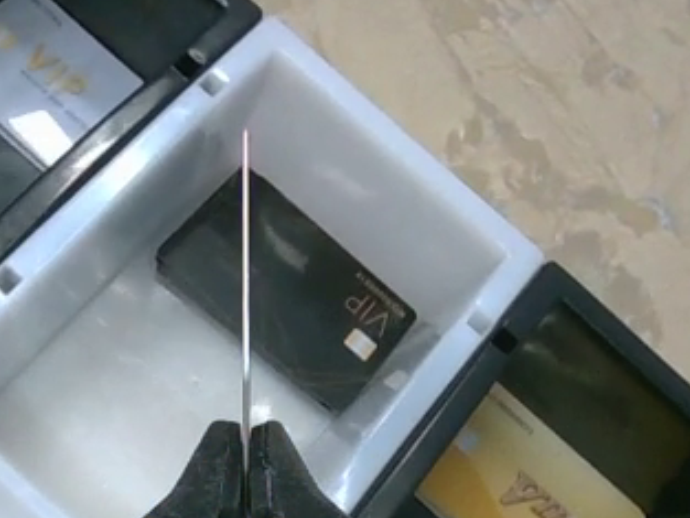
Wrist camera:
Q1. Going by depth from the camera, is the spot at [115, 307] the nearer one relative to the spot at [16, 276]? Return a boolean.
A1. False

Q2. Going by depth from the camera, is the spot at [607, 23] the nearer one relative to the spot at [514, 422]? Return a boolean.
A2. False

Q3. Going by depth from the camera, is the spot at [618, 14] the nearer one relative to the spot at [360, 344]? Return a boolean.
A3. False

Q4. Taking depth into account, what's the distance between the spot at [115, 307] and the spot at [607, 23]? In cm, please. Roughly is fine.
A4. A straight line from the spot at [115, 307] to the spot at [607, 23] would be 28 centimetres long.

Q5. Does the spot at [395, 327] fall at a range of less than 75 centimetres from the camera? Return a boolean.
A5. True

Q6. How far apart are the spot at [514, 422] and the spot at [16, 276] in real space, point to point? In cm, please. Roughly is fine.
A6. From the spot at [514, 422] to the spot at [16, 276] it is 20 centimetres.

